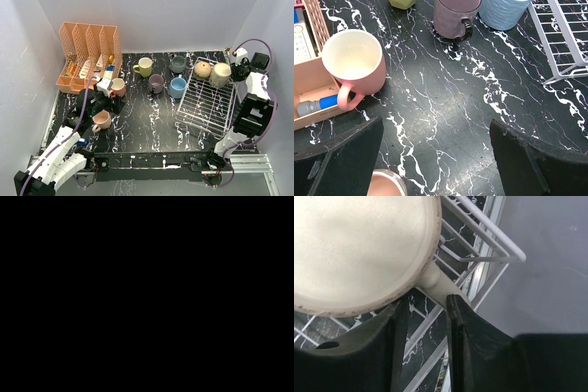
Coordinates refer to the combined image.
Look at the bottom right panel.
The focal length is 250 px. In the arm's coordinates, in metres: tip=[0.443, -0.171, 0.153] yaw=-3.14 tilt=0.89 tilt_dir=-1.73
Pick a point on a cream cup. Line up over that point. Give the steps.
Cream cup: pixel (334, 212)
Going straight down, the gripper lands at: (427, 298)
Error right in the picture ~ -0.049 m
Error up in the picture ~ 0.045 m
Picture right, in the arm's axes = (cos(yaw), sin(yaw)) = (cos(-3.14), sin(-3.14)) = (-1.000, -0.002)
Picture up, in the arm's axes = (-sin(yaw), cos(yaw)) = (0.002, -1.000)
Move = error right * picture right + error up * picture up = -0.049 * (-1.000, -0.002) + 0.045 * (0.002, -1.000) = (0.049, -0.045) m
Target = tip + move = (0.443, -0.171) + (0.049, -0.045) = (0.492, -0.216) m
Distance to move = sqrt(0.049**2 + (-0.045)**2) = 0.067 m
Lined up already (within 0.02 m)? 0.067 >= 0.02, so no
